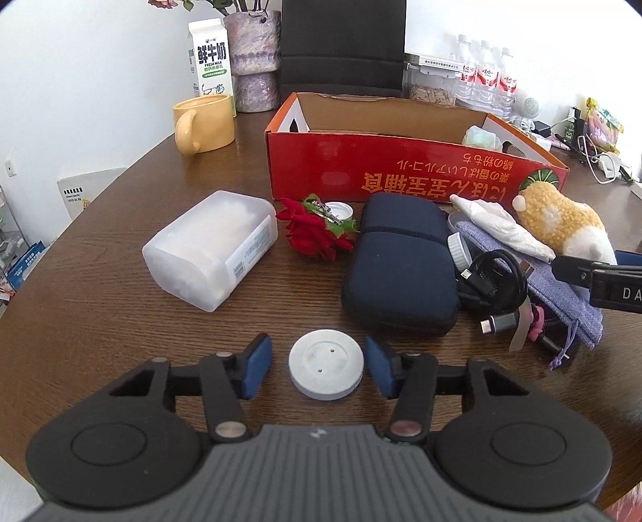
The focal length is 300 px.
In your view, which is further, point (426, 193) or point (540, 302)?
point (426, 193)

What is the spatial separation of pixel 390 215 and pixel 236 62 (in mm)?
535

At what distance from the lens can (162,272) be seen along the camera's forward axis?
179 mm

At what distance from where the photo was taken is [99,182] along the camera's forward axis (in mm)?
835

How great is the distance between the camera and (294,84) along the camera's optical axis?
54.8 centimetres

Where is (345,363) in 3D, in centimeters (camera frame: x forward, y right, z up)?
(15.3, 1.4, -5.0)

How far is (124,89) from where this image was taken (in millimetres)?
626

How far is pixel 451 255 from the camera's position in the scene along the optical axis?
0.640 ft

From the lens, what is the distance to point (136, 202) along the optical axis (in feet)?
1.01

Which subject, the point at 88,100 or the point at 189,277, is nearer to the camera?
the point at 189,277

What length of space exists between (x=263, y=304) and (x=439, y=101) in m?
0.59

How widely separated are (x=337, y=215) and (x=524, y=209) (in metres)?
0.17

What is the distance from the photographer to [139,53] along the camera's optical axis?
557 millimetres

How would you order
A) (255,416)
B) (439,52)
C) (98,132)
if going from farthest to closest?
1. (98,132)
2. (439,52)
3. (255,416)

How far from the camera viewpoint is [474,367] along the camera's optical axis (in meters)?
0.09

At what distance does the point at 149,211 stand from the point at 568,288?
0.40 metres

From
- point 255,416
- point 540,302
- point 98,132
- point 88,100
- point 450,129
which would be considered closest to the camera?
point 255,416

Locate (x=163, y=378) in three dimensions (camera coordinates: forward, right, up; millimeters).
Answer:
(79, -48, -34)

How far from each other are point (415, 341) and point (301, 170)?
0.18 m

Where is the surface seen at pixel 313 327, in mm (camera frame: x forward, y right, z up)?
(181, -3, -36)

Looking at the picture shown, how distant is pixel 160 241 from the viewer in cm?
17.7

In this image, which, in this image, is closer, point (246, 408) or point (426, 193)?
point (246, 408)

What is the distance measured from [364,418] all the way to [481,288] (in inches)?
4.45
